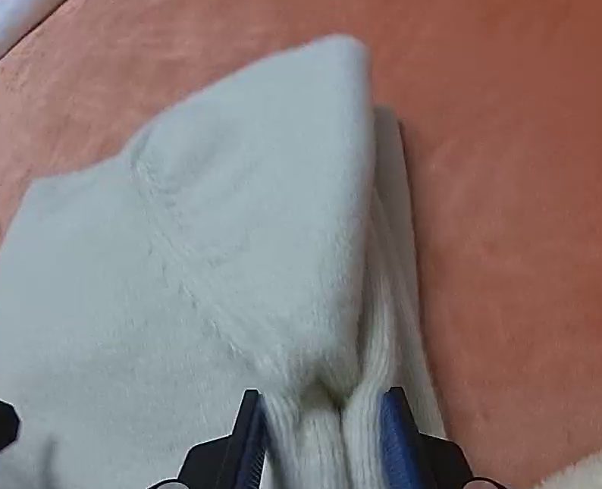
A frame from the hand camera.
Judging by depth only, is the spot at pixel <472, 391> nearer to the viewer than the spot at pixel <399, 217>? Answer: yes
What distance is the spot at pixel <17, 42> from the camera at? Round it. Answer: about 95 centimetres
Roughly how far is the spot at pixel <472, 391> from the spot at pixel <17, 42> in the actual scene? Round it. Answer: about 124 centimetres
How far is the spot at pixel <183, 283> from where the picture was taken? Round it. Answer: about 17 centimetres
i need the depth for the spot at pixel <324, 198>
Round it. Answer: about 16 centimetres
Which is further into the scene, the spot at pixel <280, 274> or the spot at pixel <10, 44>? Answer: the spot at pixel <10, 44>
